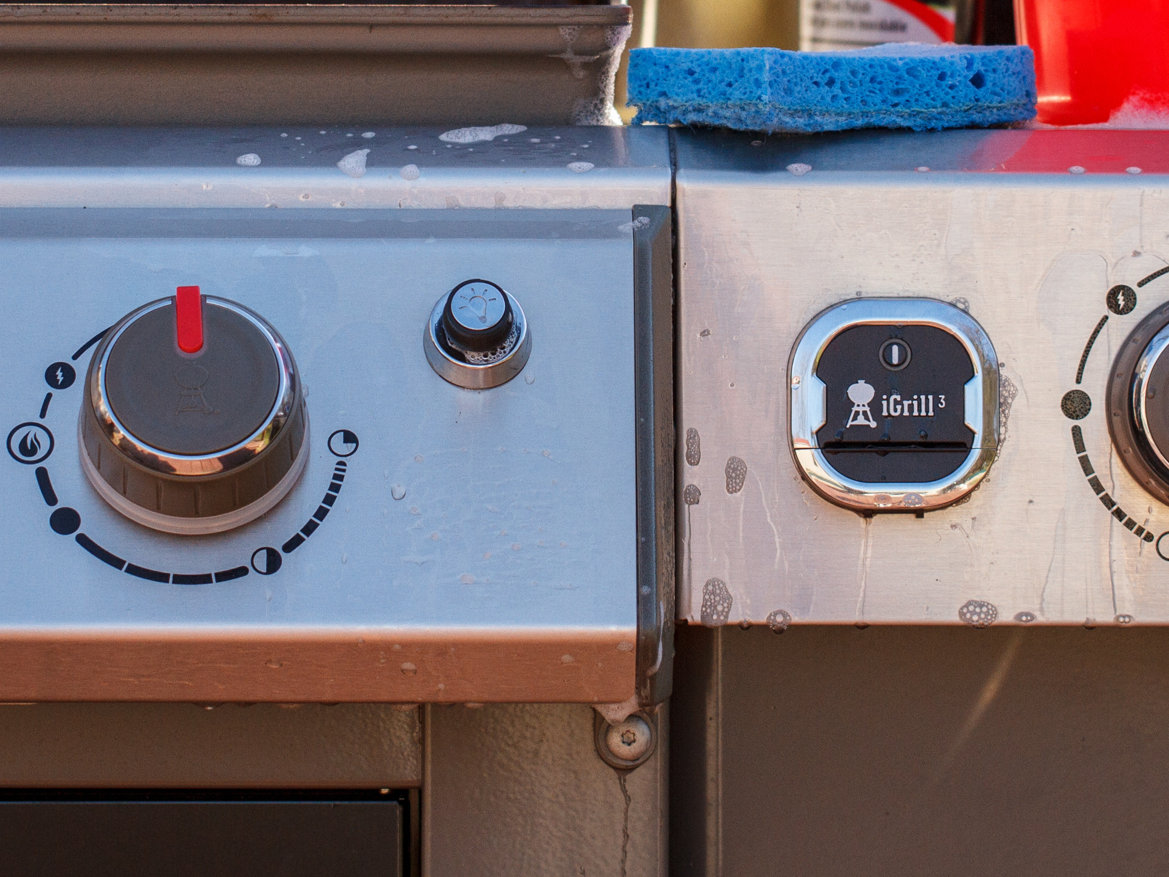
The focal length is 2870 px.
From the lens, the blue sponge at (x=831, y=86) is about 0.79 m away.
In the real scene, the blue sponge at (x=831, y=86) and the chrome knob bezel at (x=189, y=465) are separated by 0.21 m, point to point.
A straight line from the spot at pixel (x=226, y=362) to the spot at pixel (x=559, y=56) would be 0.16 m long.
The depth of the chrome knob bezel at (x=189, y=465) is 0.70 m.
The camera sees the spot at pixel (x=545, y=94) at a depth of 0.82 m.
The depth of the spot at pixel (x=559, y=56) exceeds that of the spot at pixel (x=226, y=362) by 0.11 m.
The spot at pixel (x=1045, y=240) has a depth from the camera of 0.74 m.
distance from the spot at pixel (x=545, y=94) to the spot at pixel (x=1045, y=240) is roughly 0.15 m
